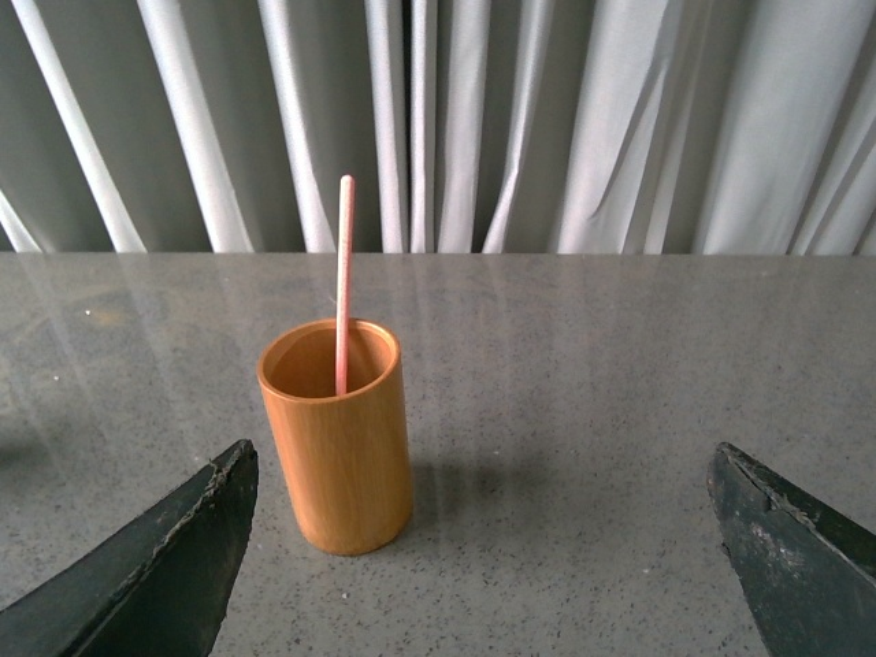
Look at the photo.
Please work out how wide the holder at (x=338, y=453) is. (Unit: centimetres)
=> 7.4
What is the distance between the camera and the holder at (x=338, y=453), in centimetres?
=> 29.5
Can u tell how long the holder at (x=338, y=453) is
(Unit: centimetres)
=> 15.0
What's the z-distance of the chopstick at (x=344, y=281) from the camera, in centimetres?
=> 33.4
